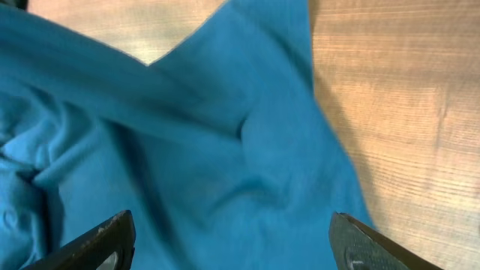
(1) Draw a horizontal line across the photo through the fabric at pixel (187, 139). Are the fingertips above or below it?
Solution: Below
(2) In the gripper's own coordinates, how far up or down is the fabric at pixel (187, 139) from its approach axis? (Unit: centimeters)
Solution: Down: 4.9 centimeters
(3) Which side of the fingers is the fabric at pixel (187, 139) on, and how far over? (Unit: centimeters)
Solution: Left: 5.8 centimeters
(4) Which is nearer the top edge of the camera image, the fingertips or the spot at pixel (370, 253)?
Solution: The fingertips
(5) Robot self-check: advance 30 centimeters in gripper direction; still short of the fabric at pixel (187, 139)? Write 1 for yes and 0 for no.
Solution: 0
